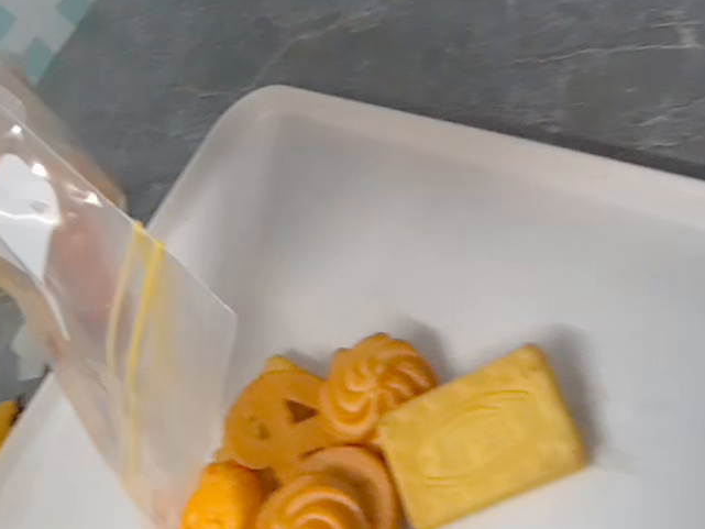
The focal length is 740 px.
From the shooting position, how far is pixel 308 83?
1.300 feet

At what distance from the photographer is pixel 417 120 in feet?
1.05

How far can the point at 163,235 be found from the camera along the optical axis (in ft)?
1.29

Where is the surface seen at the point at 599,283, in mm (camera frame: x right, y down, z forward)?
(80, 5, 242)

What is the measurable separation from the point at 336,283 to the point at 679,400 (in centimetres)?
14.3

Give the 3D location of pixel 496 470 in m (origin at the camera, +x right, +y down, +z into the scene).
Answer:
(0.042, 0.057, 0.219)

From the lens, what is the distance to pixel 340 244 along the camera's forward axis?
0.32 m

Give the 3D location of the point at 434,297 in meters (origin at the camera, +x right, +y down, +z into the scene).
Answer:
(0.030, 0.011, 0.276)

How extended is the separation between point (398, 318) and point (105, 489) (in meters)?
0.15

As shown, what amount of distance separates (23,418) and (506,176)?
0.26 meters

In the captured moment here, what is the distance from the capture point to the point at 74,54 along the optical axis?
602mm

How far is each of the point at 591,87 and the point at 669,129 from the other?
39 millimetres

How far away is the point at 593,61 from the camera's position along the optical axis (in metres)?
0.29

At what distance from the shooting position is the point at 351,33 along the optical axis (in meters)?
0.40

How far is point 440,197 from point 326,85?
118 mm

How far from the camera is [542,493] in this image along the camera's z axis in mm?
220

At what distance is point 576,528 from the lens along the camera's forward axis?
21.0cm
